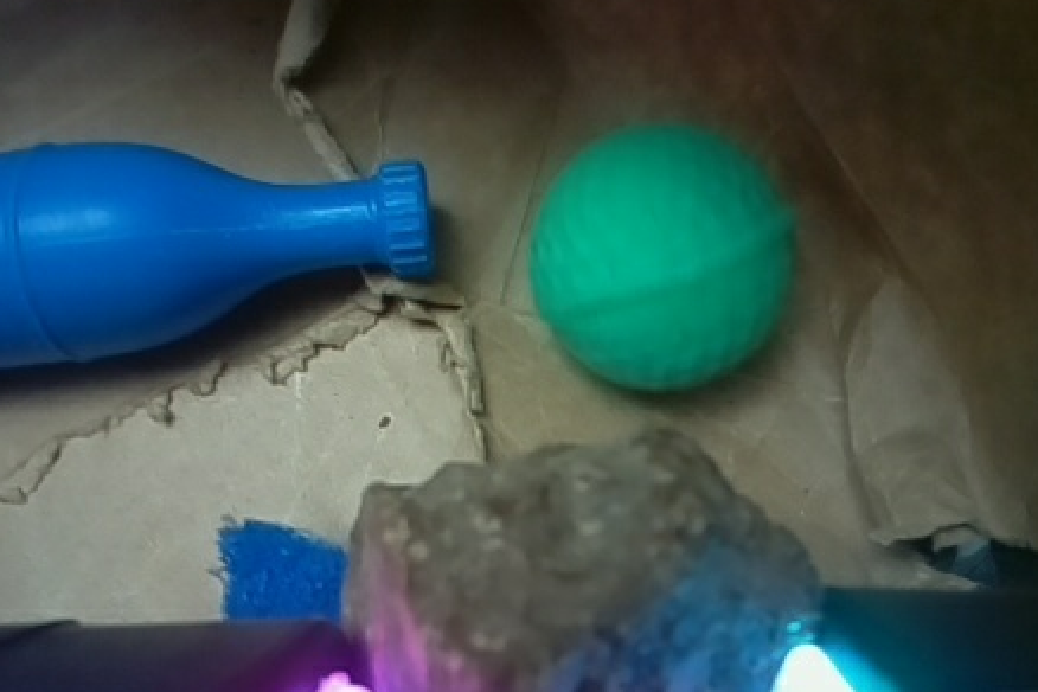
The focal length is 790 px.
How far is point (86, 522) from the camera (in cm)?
12.2
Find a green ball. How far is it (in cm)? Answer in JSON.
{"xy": [664, 228], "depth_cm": 11.3}
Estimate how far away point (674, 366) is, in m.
0.119
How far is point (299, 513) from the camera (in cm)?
12.4
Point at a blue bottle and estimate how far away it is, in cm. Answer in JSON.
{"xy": [53, 252], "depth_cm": 11.1}
